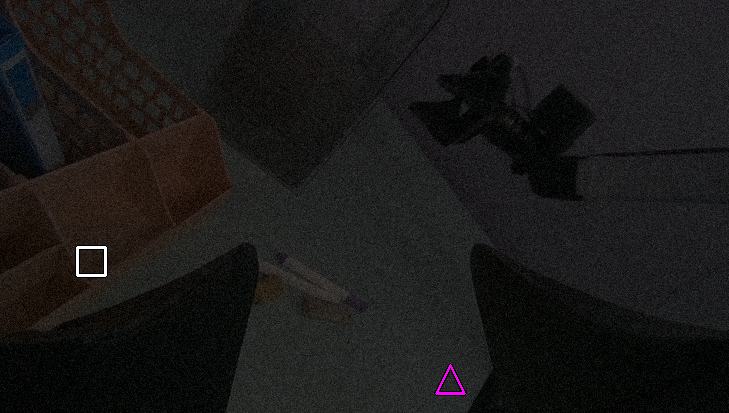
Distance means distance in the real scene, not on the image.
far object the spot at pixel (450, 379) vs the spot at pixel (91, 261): The spot at pixel (450, 379)
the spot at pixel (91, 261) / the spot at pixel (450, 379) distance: 41.2 cm
